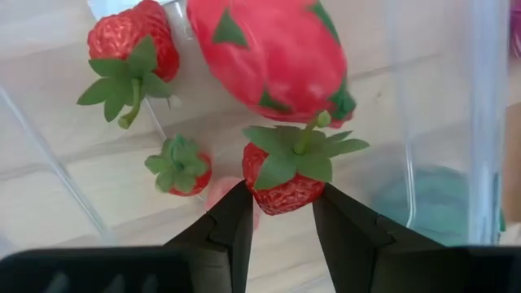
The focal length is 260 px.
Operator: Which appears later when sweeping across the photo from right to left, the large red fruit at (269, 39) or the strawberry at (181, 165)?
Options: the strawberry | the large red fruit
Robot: the strawberry
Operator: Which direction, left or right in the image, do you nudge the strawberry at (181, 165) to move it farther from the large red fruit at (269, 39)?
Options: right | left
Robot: left
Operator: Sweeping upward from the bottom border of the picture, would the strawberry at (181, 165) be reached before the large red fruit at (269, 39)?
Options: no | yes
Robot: yes
